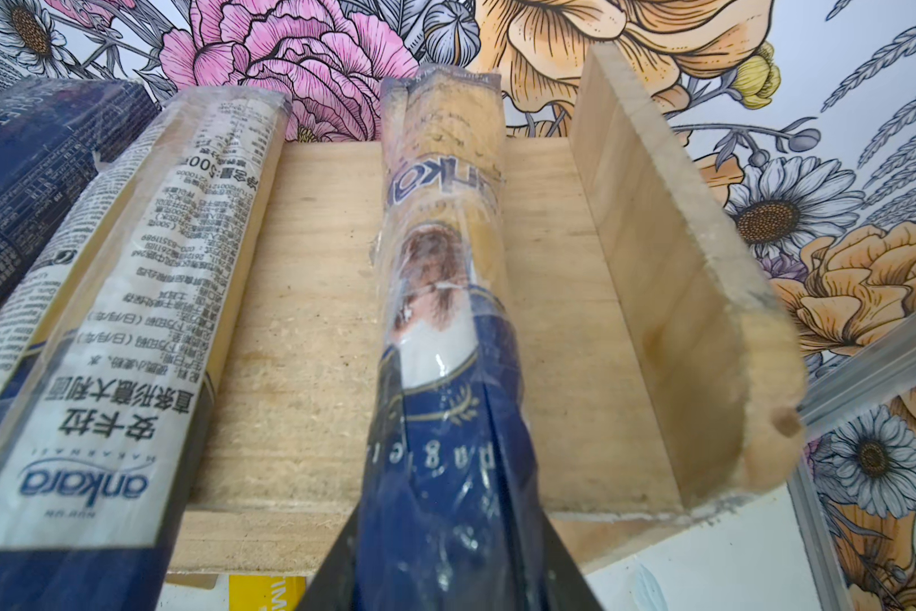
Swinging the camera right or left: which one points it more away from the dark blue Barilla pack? right
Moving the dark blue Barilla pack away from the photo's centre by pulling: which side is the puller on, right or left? left
